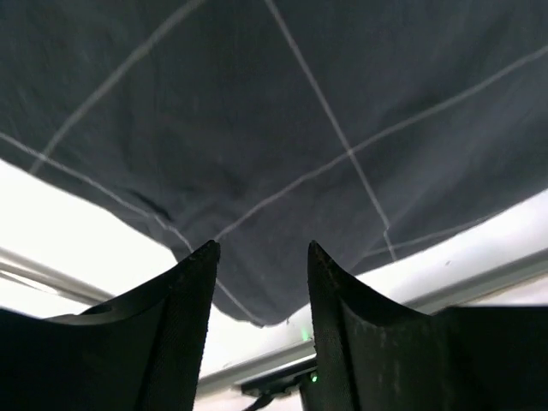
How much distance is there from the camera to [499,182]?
0.654 feet

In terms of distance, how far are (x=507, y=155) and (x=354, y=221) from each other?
9.2cm

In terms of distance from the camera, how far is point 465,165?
184mm

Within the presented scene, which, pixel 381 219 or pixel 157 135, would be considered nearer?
pixel 157 135

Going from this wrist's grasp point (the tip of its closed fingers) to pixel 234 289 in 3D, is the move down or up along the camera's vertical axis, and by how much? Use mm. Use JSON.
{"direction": "down", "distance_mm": 36}

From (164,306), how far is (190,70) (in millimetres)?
82

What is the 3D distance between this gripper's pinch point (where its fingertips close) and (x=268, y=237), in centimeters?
4.3

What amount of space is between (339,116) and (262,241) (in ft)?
0.278

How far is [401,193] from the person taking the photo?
0.184m

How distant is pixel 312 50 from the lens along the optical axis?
0.120m

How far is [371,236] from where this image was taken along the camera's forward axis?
0.679 ft

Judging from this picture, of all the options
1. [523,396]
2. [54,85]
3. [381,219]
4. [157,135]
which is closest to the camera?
[523,396]

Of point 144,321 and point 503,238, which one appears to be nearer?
point 144,321

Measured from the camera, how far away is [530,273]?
0.308m

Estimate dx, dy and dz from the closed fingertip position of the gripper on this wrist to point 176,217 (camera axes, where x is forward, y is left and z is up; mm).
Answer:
(18, 42, 12)

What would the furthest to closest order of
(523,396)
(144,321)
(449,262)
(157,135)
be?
(449,262) > (157,135) > (144,321) > (523,396)

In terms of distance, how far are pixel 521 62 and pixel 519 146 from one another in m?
0.058

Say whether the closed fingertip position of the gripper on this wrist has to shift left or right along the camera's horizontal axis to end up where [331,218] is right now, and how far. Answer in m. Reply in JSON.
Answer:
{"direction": "right", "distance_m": 0.038}

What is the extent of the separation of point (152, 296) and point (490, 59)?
155 millimetres

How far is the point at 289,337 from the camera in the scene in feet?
1.104

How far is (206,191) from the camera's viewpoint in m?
0.160

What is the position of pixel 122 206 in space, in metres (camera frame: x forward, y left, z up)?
(0.164, 0.074, 0.001)

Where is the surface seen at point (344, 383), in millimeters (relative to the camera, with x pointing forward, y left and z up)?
(69, -15, -36)

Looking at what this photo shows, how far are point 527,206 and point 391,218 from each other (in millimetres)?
108

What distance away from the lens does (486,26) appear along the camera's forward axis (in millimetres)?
126

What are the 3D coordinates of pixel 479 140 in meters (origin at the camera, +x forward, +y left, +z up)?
(0.170, -0.105, 0.035)

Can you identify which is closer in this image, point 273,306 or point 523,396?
point 523,396
